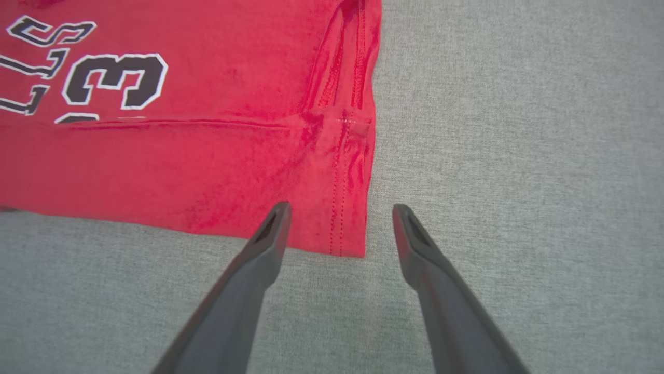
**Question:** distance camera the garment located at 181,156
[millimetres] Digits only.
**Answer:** 156

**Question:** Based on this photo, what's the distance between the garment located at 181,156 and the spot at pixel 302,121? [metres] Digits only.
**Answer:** 0.078

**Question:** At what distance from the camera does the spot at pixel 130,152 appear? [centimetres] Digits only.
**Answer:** 15.8

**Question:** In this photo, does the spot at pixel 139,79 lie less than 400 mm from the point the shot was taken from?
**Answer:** Yes

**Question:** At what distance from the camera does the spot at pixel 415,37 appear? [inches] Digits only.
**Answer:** 6.8

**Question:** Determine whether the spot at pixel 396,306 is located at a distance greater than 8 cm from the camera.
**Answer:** Yes

